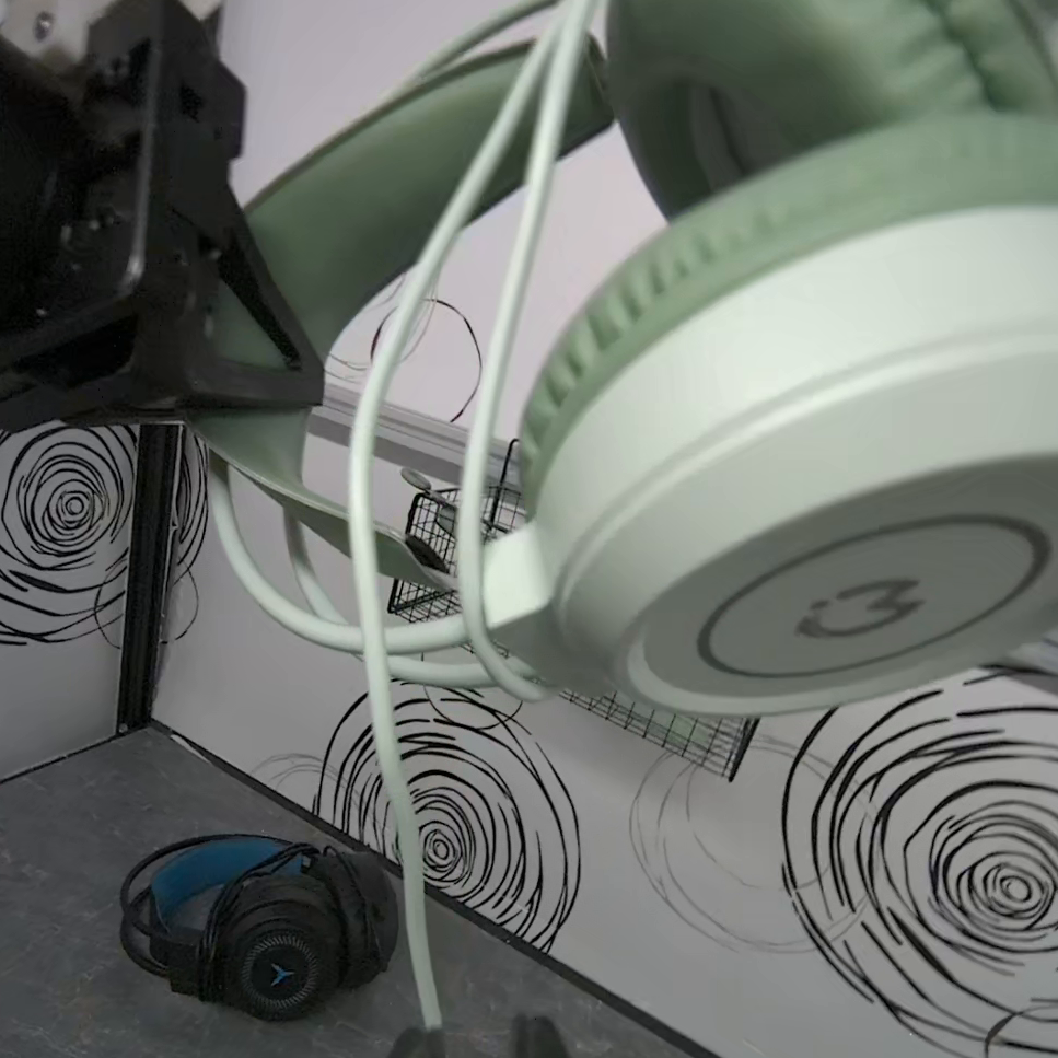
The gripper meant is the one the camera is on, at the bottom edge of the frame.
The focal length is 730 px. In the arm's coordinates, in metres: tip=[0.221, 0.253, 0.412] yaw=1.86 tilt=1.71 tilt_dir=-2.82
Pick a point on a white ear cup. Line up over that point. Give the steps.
White ear cup: at (859, 486)
Spot straight below the gripper: below the picture
Error right in the picture: about 0.033 m
Error up in the picture: about 0.015 m
Picture right, in the arm's axes = (cos(yaw), sin(yaw)) = (cos(1.86), sin(1.86)) = (-0.285, 0.958)
Picture up, in the arm's axes = (-sin(yaw), cos(yaw)) = (-0.958, -0.285)
Move = error right * picture right + error up * picture up = 0.033 * (-0.285, 0.958) + 0.015 * (-0.958, -0.285) = (-0.024, 0.027) m
Goal = tip + move = (0.221, 0.253) + (-0.024, 0.027) = (0.197, 0.280) m
Distance to move = sqrt((-0.024)^2 + 0.027^2) = 0.036 m
Lined up before the move (within 0.02 m)? 0.036 >= 0.02, so no
